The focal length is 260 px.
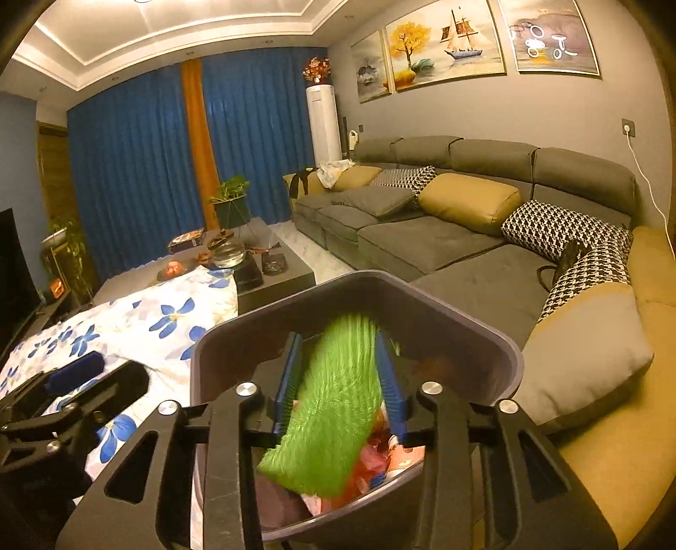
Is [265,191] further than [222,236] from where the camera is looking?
Yes

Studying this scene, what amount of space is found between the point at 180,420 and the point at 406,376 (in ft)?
0.259

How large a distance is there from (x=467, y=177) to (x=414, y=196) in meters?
0.381

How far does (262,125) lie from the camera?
8.904 feet

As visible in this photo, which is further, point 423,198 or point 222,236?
point 423,198

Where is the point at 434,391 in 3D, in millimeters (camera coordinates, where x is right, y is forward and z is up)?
(32, 75, -37)

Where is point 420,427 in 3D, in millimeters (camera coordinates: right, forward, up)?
(25, 65, -44)

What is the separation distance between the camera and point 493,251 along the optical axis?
3.271ft

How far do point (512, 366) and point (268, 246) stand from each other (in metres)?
1.297

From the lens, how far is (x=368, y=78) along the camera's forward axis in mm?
2218

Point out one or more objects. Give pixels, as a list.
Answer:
- green foam net [334, 415]

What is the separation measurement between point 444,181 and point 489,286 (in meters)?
0.955

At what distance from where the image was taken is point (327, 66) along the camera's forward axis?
2.498m

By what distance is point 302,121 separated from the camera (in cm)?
289.9

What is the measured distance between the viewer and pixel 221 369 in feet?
0.809

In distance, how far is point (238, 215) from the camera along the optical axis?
48.15 inches

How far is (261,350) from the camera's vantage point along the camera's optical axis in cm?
28.5

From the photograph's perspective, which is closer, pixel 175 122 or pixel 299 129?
pixel 175 122
